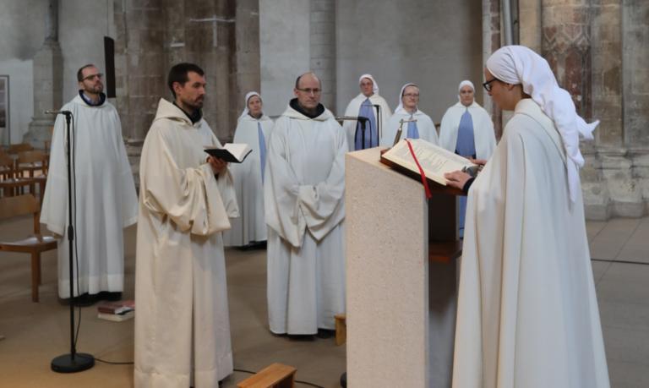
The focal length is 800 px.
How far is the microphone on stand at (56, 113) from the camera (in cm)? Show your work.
Edge pixels: (44, 112), (71, 112)
Real size ~ 19.1 cm
Apparent size = 71 - 44 = 27 px
Depth = focal length * real size / apparent size = 800 * 19.1 / 27 = 565.9 cm
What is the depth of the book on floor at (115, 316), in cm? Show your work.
Edge pixels: (97, 316), (134, 315)
Real size ~ 31.5 cm
Apparent size = sqrt((134 - 97)**2 + (316 - 315)**2) = 37 px
Depth = focal length * real size / apparent size = 800 * 31.5 / 37 = 681.1 cm
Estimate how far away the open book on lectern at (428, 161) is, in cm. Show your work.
Edge pixels: (381, 155), (473, 164)
Real size ~ 38.3 cm
Apparent size = sqrt((473 - 381)**2 + (164 - 155)**2) = 92 px
Depth = focal length * real size / apparent size = 800 * 38.3 / 92 = 333.0 cm
